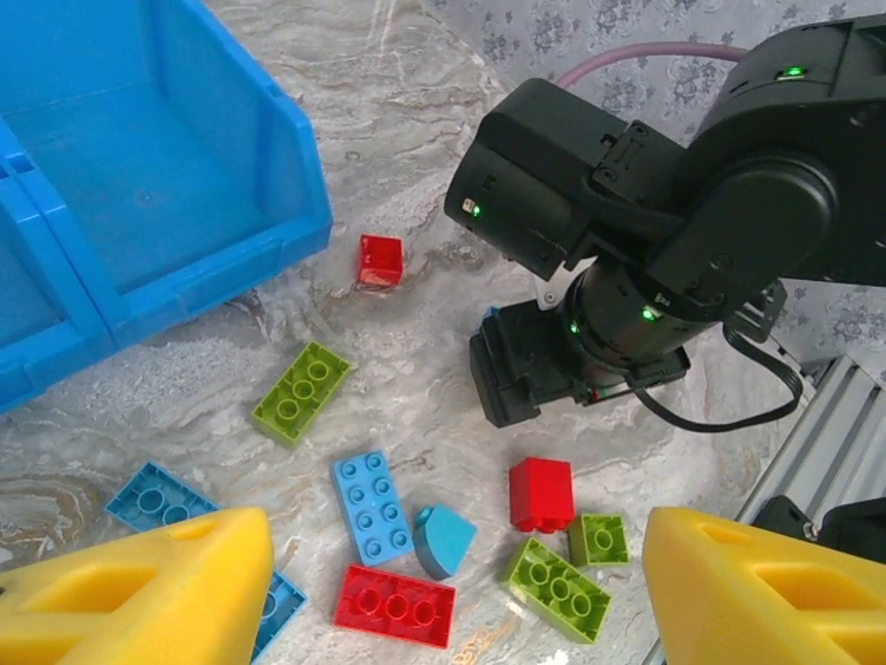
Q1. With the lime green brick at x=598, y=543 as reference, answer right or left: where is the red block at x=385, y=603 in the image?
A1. Left

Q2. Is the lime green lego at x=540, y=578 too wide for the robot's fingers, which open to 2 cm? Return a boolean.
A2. True

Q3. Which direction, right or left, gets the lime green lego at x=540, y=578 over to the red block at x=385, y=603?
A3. Left

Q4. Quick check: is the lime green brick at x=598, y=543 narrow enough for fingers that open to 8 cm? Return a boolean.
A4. True

